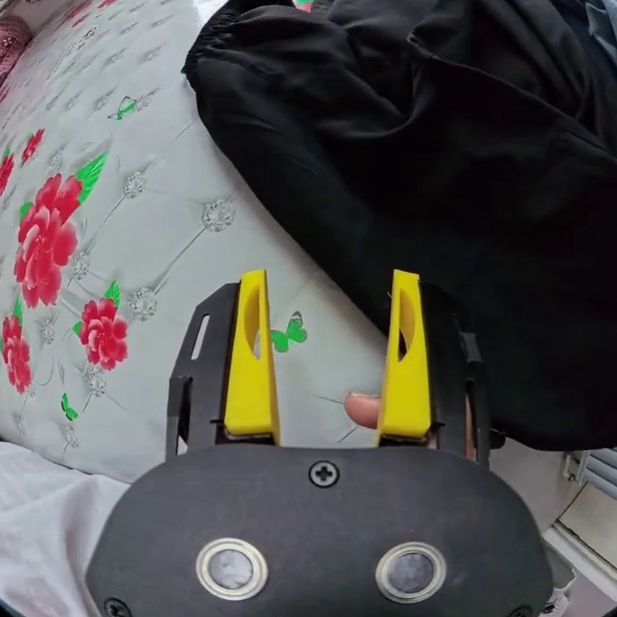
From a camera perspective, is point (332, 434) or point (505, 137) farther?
point (332, 434)

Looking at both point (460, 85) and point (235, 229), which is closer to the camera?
point (460, 85)

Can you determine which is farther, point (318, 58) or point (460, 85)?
point (318, 58)

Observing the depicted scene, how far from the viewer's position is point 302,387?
0.24 meters

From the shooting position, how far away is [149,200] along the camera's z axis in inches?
9.68

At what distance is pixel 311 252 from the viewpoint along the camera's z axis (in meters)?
0.21

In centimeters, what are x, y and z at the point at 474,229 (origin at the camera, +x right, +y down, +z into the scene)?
(13.8, -6.3, 17.7)

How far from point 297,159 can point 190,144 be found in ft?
0.53

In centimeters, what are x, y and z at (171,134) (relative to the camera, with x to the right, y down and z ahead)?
(-17.7, -21.4, 24.6)

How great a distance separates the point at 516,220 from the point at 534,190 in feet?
0.10

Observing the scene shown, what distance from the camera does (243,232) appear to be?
0.24 metres

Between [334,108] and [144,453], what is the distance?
0.42 m

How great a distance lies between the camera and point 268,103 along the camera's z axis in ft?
0.58

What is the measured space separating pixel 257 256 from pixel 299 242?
2.00 inches

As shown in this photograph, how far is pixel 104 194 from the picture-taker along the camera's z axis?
0.25 metres

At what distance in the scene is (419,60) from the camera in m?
0.13

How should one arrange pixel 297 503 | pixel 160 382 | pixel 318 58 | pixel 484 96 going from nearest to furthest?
1. pixel 297 503
2. pixel 484 96
3. pixel 318 58
4. pixel 160 382

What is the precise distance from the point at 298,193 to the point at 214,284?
0.12 metres

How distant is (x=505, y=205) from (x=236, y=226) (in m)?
0.25

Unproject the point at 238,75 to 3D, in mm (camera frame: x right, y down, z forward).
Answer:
(-68, -214, 169)

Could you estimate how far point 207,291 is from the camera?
0.24 metres

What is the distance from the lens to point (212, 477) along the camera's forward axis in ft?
0.16

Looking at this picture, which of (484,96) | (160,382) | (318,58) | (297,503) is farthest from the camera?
(160,382)
